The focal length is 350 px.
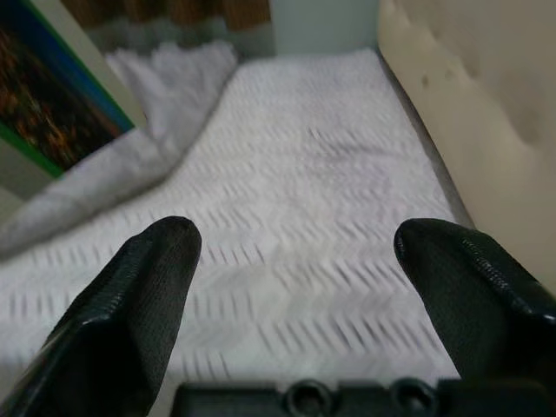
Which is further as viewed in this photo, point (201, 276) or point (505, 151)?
point (201, 276)

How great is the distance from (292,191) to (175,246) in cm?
45.4

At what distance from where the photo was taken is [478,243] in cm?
7.5

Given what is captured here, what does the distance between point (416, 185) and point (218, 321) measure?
347mm

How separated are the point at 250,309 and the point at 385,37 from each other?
76.7cm

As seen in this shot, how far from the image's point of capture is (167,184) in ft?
1.87

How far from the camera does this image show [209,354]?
1.167 feet

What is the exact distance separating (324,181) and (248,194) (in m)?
0.12

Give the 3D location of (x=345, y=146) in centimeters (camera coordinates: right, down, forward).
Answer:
(11.8, -10.4, 62.7)

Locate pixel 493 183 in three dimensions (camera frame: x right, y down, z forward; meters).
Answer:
(0.225, -0.023, 0.369)

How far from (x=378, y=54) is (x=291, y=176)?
618 millimetres

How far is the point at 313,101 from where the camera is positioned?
78.9cm

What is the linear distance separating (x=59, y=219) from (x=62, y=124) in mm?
230

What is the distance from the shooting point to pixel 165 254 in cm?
7.7

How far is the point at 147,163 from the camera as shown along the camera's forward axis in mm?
574

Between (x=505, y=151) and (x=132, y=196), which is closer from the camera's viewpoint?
(x=505, y=151)

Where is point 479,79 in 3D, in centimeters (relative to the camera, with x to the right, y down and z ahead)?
(23.4, -14.6, 40.9)

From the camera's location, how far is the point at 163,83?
84.6cm

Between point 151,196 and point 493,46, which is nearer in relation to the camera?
point 493,46

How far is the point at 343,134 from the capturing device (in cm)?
66.4

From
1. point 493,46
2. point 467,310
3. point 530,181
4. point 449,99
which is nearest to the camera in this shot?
point 467,310

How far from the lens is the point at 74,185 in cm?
50.0

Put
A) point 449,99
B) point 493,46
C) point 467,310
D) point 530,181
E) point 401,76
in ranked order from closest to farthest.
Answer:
point 467,310
point 530,181
point 493,46
point 449,99
point 401,76
